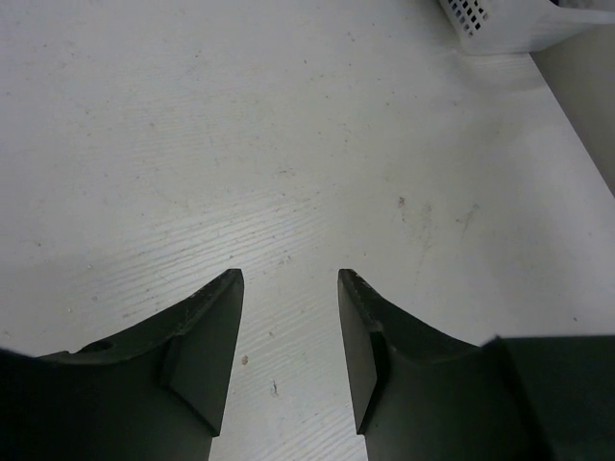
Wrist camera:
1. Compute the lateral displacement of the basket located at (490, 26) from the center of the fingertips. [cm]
Right 22.6 cm
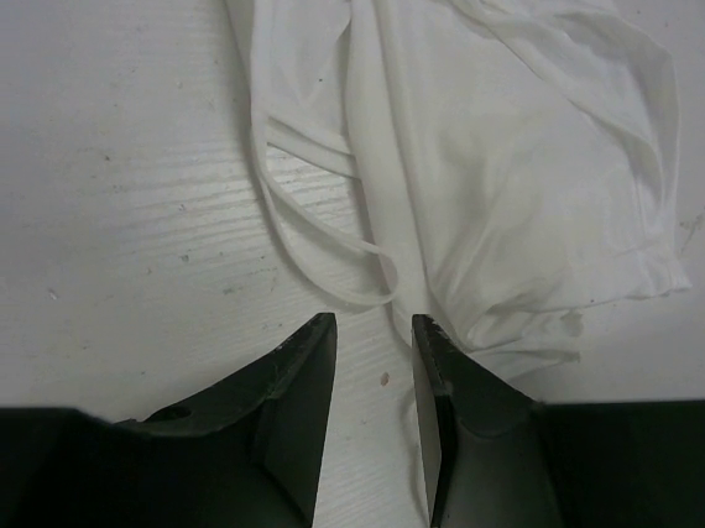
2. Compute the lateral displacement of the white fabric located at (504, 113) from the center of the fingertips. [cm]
Right 6.9 cm
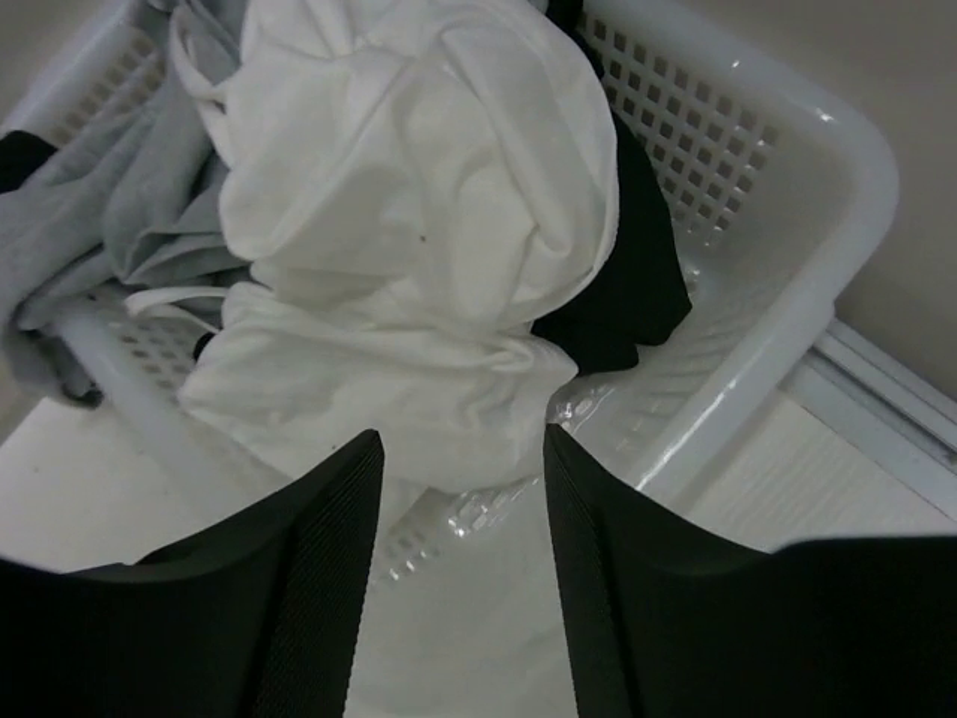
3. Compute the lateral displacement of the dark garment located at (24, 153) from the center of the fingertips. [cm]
Left 21.4 cm
